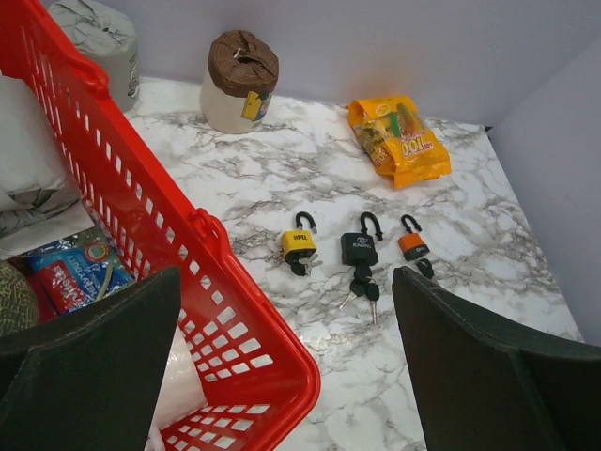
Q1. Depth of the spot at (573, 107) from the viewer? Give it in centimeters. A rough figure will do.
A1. Depth: 78 cm.

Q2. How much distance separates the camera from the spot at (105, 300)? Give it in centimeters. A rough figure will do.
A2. About 11 cm.

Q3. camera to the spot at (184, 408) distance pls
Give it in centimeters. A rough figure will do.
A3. The depth is 33 cm.

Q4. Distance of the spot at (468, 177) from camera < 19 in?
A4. No.

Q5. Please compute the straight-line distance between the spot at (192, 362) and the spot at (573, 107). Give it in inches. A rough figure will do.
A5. About 35 in.

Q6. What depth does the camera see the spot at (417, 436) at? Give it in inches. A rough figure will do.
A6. Estimated at 20 in.

